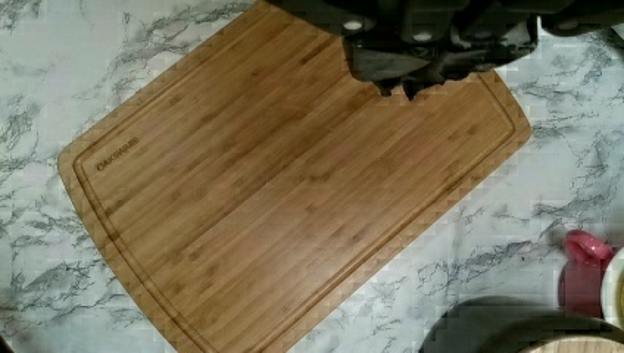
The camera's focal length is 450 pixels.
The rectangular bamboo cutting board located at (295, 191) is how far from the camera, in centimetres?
45.0 cm
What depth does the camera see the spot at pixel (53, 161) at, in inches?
18.5 in
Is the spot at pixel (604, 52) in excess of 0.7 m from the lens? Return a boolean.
false
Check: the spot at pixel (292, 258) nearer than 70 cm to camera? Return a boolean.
true
